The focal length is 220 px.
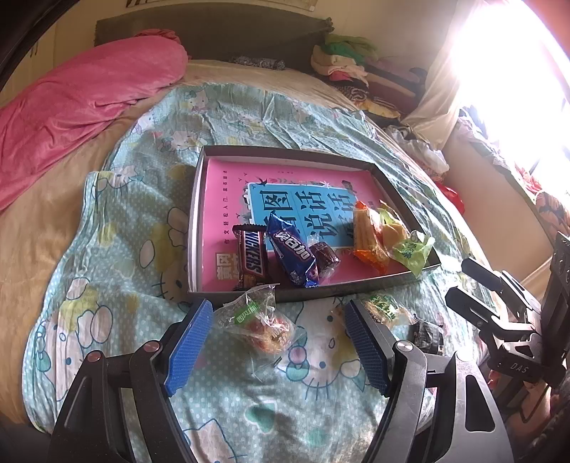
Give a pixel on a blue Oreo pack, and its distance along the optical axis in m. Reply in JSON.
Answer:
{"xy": [292, 251], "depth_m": 0.173}

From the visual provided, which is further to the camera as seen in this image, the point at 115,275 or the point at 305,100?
the point at 305,100

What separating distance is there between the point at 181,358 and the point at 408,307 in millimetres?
265

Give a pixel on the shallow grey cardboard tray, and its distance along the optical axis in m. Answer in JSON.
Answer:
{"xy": [195, 220], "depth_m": 0.215}

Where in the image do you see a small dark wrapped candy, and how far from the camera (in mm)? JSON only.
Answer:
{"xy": [325, 257], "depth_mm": 210}

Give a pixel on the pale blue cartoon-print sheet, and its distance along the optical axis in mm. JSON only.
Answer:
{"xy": [118, 249], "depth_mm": 195}

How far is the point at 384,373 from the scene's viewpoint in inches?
2.53

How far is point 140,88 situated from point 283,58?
1.460 meters

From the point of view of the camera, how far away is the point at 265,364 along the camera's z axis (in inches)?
6.36

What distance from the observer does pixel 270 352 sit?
14.8 centimetres

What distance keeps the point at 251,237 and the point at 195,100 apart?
491 mm

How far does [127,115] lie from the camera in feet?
1.349

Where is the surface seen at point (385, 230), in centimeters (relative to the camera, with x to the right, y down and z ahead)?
(12.2, -1.6, 23.7)

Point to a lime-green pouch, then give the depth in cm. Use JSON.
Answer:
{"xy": [412, 251], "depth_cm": 23.0}

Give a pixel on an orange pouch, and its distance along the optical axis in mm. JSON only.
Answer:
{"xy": [369, 238], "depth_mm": 238}

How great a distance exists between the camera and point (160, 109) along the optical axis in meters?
0.387

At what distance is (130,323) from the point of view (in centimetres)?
14.0

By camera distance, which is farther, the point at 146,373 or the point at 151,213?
the point at 151,213

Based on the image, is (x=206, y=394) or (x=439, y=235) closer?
(x=206, y=394)

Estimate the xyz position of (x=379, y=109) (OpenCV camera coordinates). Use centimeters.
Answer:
(76.1, -104.1, 133.8)

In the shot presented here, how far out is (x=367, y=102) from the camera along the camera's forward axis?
1.304 metres

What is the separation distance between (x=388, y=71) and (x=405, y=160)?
4.607 ft

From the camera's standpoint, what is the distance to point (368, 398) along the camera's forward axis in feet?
0.524
